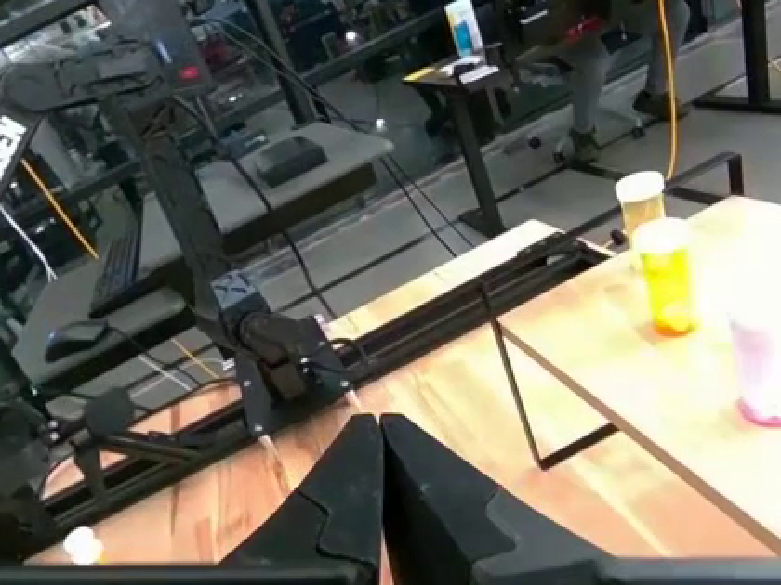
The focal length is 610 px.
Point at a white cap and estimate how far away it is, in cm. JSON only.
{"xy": [640, 186], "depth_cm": 36.9}
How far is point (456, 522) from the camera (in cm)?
6.7
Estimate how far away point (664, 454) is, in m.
0.278
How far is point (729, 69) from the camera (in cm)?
316.9
